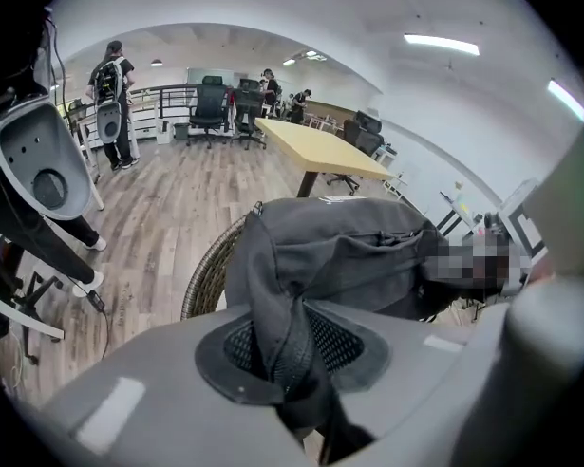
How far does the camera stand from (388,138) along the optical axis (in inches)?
117.52

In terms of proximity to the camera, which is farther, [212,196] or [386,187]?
[386,187]

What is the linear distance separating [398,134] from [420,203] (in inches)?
73.50

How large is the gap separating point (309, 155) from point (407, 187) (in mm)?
3857

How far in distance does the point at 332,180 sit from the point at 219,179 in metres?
1.587

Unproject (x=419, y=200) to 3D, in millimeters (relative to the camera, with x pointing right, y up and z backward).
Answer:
(3029, 770, -2704)

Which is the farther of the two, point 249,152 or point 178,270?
point 249,152

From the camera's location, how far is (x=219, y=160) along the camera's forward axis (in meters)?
1.710

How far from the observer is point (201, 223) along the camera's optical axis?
1015 millimetres

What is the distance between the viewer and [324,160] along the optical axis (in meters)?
0.427

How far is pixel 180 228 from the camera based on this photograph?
36.22 inches

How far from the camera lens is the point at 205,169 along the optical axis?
1.496 m

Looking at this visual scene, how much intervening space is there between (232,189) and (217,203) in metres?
0.262

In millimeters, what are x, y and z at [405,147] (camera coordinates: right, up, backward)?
(2843, 2131, -2677)

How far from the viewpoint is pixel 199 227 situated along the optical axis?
98.8cm

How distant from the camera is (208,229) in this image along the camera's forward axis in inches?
39.41
